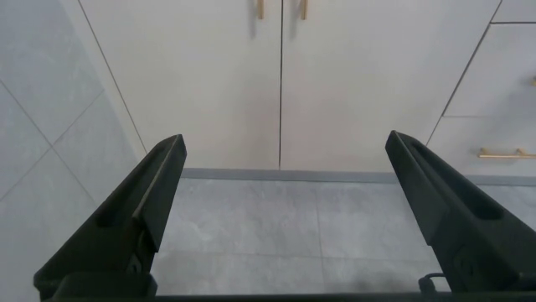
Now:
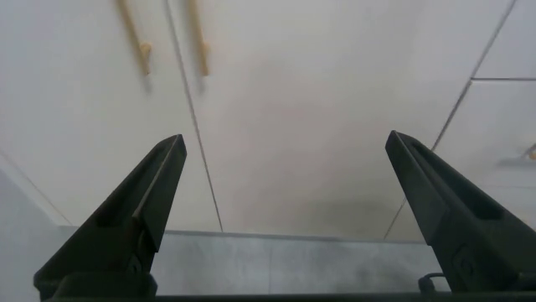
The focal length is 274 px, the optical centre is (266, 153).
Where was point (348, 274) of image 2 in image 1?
[379, 204]
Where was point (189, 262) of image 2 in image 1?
[247, 198]
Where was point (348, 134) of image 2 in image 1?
[396, 69]
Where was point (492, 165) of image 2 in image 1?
[495, 96]
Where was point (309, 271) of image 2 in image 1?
[347, 202]
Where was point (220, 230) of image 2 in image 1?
[279, 165]
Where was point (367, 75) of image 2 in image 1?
[415, 22]
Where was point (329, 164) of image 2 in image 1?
[378, 97]
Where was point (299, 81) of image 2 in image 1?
[368, 26]
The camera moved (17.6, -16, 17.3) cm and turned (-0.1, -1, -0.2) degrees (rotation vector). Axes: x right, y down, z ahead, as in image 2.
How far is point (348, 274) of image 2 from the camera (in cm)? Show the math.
Same point in image 1: (379, 204)
Lens distortion: small
Without the rotation = (379, 204) rotated by (0.1, 1, 0.2) degrees = (384, 204)
Shift in y = 204 − 274 = -70 px
Pixels from centre = 204 − 153 = 51 px
Depth = (focal length × move down − pixels from centre × move ahead) ÷ shift = (274 × (-16) − 51 × 17.3) ÷ (-70) = (-4384 − 882.3) ÷ (-70) = -5266.3 ÷ (-70) = 75.2 cm
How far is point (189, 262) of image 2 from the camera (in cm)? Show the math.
Same point in image 1: (247, 198)
Lens distortion: small
Without the rotation = (247, 198) rotated by (0.1, 1, 0.2) degrees = (252, 197)
Shift in y = 197 − 262 = -65 px
Pixels from centre = 197 − 153 = 44 px
Depth = (focal length × move down − pixels from centre × move ahead) ÷ shift = (274 × (-16) − 44 × 17.3) ÷ (-65) = (-4384 − 761.2) ÷ (-65) = -5145.2 ÷ (-65) = 79.2 cm
